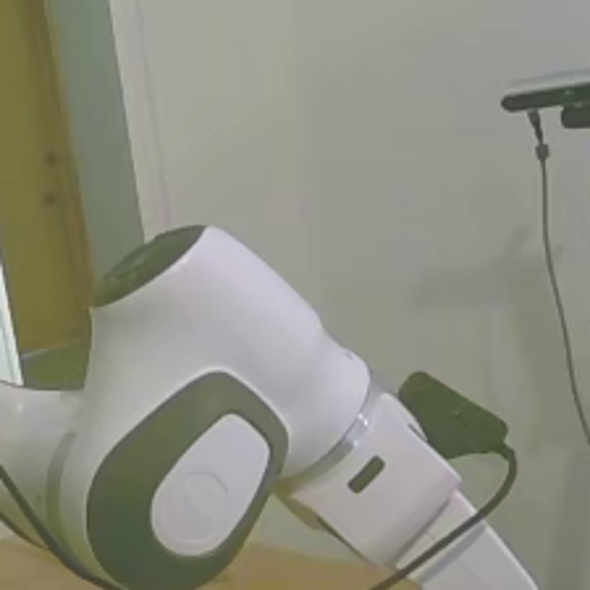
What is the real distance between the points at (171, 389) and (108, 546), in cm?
7.8
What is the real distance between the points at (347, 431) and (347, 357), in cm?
4.1
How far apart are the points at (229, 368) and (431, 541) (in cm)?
13.1
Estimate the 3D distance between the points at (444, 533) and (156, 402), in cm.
15.6
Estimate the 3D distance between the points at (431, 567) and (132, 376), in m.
0.173
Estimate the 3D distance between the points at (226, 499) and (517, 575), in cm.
15.4
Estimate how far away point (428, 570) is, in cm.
50.5
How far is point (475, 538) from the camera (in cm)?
50.4
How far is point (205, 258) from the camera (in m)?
0.491
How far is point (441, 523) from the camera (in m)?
0.508
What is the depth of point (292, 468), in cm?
53.0
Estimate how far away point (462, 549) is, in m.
0.504
